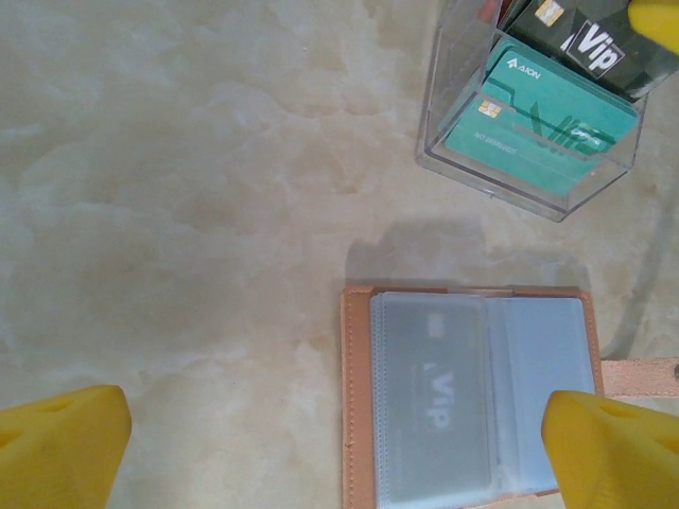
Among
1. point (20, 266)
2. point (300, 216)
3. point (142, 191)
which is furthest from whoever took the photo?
point (300, 216)

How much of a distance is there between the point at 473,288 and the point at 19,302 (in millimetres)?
205

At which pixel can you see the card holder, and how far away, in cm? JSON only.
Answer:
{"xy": [499, 392], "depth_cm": 20.6}

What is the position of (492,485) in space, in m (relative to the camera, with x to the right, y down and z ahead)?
(0.075, 0.107, 0.194)

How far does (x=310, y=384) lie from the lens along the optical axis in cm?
18.4

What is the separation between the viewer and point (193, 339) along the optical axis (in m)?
0.17

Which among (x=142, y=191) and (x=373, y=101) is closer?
(x=142, y=191)

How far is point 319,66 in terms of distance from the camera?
217 millimetres

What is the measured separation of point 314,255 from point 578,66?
172mm

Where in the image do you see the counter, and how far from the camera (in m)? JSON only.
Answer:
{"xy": [159, 212], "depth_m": 0.176}

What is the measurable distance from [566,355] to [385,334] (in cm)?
11.1

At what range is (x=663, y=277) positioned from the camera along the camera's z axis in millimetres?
281

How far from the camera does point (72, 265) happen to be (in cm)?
16.1

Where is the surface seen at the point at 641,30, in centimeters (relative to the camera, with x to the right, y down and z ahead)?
(14.2, -10.5, 19.0)

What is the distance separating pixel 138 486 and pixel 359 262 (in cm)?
12.9

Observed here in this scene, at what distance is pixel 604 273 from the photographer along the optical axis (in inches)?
10.29

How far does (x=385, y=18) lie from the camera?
23.9cm

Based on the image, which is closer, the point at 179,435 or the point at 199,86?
the point at 179,435

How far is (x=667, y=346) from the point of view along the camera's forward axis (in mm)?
269
